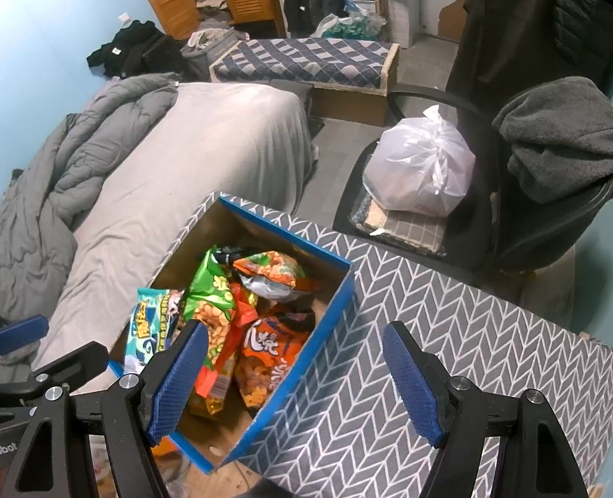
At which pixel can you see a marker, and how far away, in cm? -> This photo doesn't show any marker.
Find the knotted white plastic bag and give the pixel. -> 418,167
